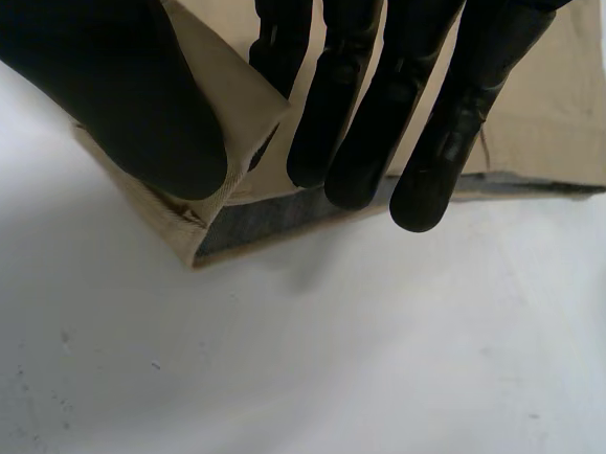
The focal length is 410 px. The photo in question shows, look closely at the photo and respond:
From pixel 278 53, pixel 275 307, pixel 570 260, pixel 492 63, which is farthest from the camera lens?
pixel 570 260

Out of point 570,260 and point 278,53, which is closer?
point 278,53

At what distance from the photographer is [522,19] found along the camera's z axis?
0.320ft

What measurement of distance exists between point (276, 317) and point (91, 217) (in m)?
0.080

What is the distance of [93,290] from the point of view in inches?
5.46

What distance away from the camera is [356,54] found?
13.1 cm

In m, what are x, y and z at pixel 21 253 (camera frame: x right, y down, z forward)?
(-0.092, 0.009, 0.132)

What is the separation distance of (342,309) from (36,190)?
12.8 cm

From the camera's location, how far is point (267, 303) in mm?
167

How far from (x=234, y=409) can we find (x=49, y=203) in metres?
0.098

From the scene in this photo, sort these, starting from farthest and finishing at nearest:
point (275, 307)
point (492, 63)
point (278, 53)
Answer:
point (275, 307), point (278, 53), point (492, 63)

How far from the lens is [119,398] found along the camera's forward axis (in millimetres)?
134

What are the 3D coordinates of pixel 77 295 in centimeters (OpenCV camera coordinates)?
(-7.6, 2.3, 13.6)

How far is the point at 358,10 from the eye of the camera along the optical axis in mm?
120

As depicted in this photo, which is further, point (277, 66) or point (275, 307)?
point (275, 307)

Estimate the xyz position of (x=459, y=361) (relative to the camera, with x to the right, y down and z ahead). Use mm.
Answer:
(77, 66, 206)

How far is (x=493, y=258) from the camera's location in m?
0.240

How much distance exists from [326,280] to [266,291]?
0.029 m

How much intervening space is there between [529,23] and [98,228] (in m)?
0.144

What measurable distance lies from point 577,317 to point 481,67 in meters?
0.220

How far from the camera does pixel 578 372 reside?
247 millimetres

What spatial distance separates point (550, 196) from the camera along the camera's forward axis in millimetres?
286

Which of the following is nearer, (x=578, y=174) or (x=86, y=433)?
(x=86, y=433)
